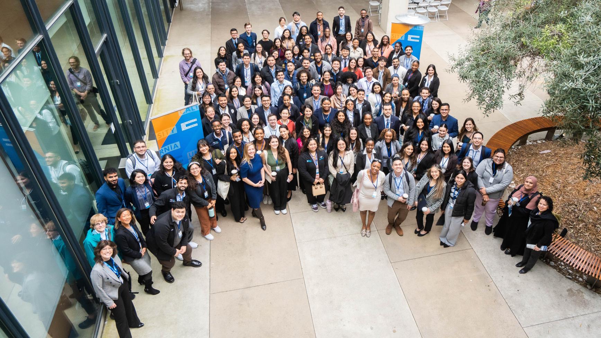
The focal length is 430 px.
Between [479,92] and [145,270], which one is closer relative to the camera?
[145,270]

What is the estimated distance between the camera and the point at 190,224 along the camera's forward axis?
6.57 m

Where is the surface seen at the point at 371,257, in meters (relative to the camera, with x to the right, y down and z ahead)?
(1.19, 1.48, 7.10)

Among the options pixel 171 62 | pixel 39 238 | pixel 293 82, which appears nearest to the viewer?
pixel 39 238

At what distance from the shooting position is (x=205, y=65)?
45.3ft

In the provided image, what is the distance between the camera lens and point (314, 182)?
7609mm

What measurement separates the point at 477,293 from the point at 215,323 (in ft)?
12.9

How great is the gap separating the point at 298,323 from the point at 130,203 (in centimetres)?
311

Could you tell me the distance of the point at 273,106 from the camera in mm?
9273

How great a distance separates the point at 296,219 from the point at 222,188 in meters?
1.55

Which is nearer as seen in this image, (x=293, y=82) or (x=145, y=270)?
(x=145, y=270)

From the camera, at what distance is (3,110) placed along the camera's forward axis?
453 centimetres

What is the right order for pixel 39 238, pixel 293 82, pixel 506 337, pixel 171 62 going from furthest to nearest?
pixel 171 62 → pixel 293 82 → pixel 506 337 → pixel 39 238

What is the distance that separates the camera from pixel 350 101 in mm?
8195

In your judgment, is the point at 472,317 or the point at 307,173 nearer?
the point at 472,317

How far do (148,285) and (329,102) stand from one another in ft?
15.0

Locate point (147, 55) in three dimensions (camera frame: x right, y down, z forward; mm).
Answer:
(-4506, -3342, 12547)

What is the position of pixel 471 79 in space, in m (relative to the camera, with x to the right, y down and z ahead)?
(3.10, -1.61, 7.70)

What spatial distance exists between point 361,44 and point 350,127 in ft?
15.5

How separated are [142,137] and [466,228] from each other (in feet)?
24.3

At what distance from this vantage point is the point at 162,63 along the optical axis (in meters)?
14.2

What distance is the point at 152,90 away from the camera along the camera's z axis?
12.2 m

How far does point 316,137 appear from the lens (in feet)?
25.1
